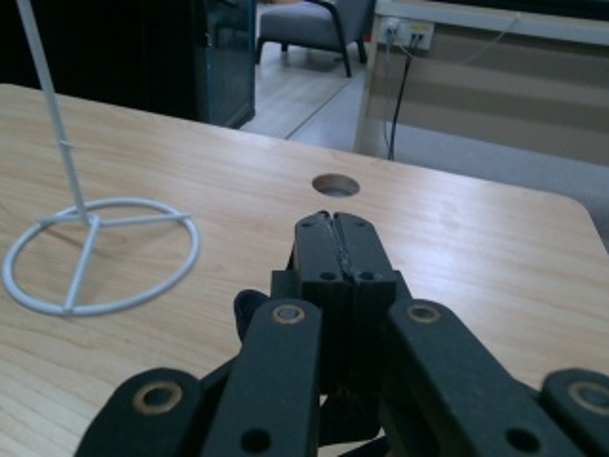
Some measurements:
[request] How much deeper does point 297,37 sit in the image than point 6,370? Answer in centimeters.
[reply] About 266 cm
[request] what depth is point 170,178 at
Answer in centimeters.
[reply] About 41 cm
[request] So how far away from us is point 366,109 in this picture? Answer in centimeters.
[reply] About 149 cm
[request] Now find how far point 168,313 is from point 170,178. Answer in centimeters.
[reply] About 18 cm
